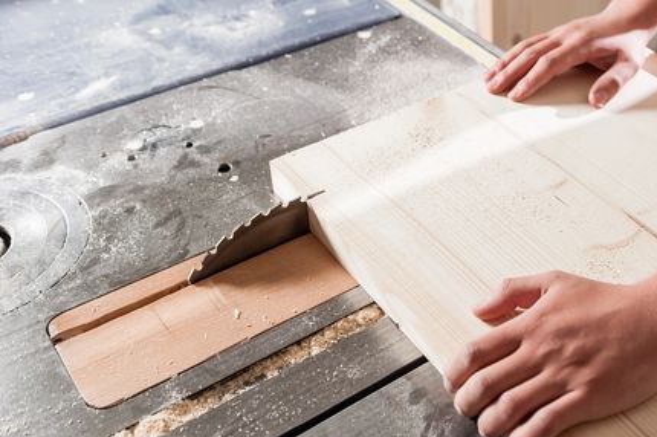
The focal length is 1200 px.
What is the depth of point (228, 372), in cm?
95.4
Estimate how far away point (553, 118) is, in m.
1.172
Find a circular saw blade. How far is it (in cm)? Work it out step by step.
Pixel: (255, 237)
Endpoints: (188, 275), (307, 208)
Size in pixels = sqrt((307 - 188)**2 + (275 - 208)**2) = 137 px
True size ~ 12.0 cm
Depth = focal length * true size / size in pixels = 1200 * 12.0 / 137 = 105.1 cm
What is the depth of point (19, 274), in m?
1.046
